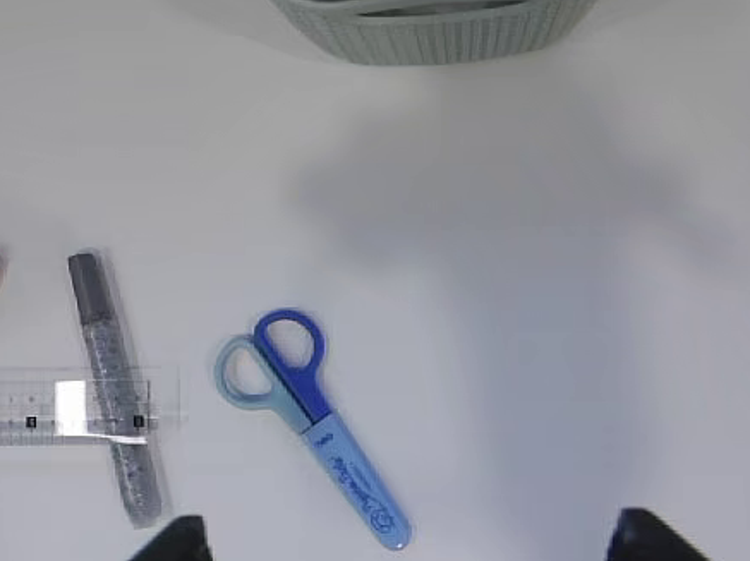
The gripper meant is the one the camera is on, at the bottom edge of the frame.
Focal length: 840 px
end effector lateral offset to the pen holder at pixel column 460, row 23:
3 cm to the right
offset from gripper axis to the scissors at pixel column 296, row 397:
5 cm to the left; 10 cm down
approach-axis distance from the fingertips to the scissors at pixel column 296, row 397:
25 cm
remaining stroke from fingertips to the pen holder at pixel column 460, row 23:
25 cm
